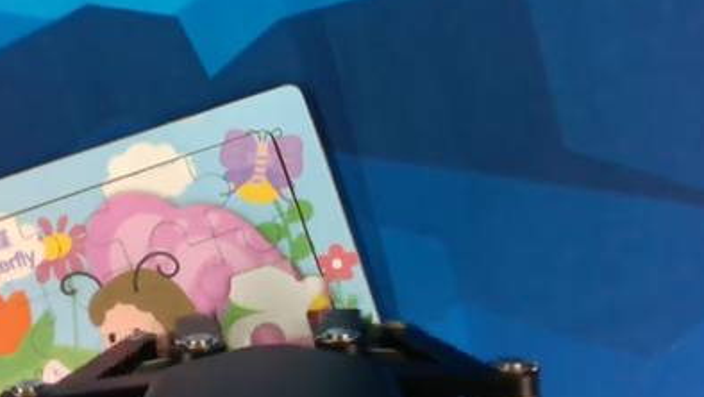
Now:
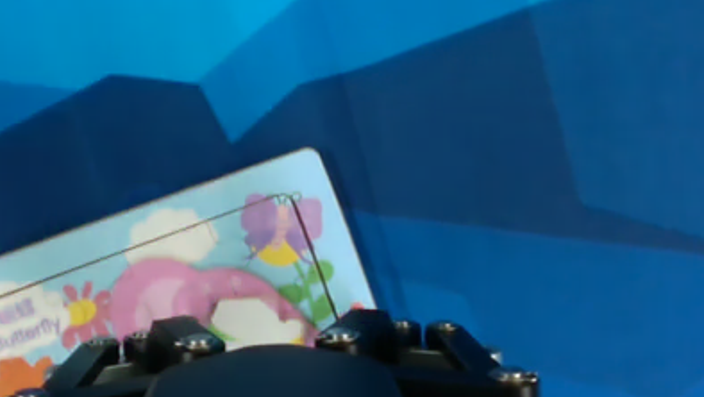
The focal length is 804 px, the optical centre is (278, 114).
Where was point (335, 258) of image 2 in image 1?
[314, 198]
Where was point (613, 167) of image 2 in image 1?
[598, 108]
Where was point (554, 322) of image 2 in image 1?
[535, 266]
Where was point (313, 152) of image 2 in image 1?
[295, 89]
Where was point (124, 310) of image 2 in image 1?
[99, 245]
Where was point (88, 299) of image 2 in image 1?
[63, 233]
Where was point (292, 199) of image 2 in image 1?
[272, 136]
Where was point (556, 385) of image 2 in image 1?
[536, 331]
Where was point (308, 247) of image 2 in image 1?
[288, 186]
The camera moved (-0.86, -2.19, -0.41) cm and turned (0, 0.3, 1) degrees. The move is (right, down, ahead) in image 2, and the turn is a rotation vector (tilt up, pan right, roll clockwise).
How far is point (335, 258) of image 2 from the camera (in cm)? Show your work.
Same point in image 1: (314, 198)
Lens distortion: small
With the camera's turn undone = (314, 198) rotated by (0, -0.3, -1) degrees = (311, 197)
Disparity in y = 197 - 258 = -61 px
Pixels from centre = 197 - 114 = 83 px
Depth = (focal length × move down - pixels from centre × move ahead) / disparity = (804 × (-2.19) - 83 × (-0.41)) / (-61) = (-1760.76 - (-34.03)) / (-61) = -1726.73 / (-61) = 28.3 cm
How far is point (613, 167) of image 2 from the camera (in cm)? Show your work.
Same point in image 1: (598, 108)
Lens distortion: small
With the camera's turn undone = (598, 108) rotated by (0, -0.3, -1) degrees = (593, 102)
Disparity in y = 102 - 167 = -65 px
Pixels from centre = 102 - 114 = -12 px
Depth = (focal length × move down - pixels from centre × move ahead) / disparity = (804 × (-2.19) - (-12) × (-0.41)) / (-65) = (-1760.76 - 4.92) / (-65) = -1765.68 / (-65) = 27.2 cm
